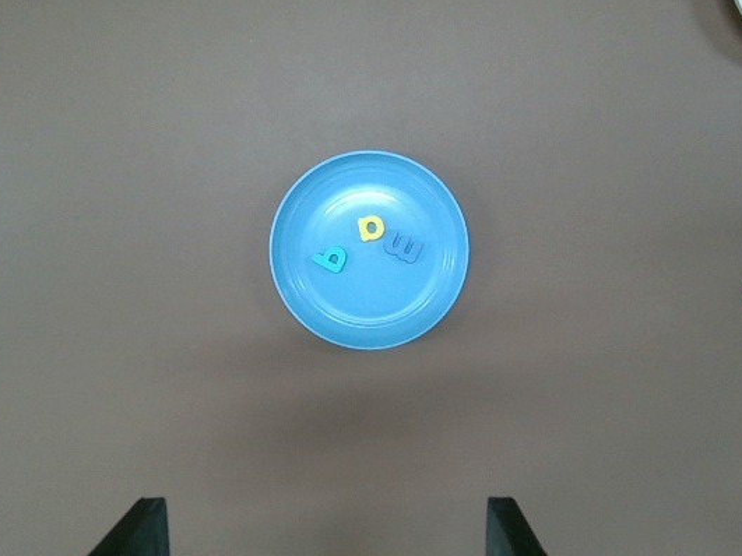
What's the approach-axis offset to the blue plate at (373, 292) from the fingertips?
approximately 401 mm
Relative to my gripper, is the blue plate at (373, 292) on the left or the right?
right
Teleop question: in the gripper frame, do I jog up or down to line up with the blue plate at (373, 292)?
up
